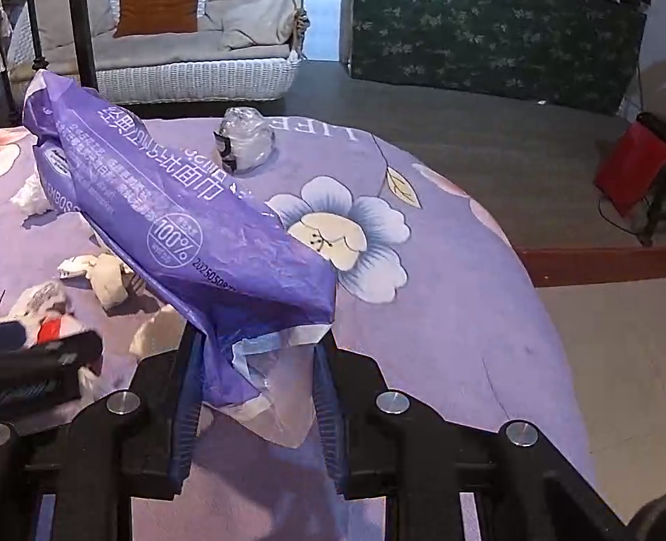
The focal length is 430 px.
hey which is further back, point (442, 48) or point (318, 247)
Point (442, 48) lies farther out.
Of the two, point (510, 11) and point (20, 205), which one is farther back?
The more distant is point (510, 11).
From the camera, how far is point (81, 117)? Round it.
Maybe 12 centimetres.
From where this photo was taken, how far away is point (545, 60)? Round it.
The depth is 214 centimetres.
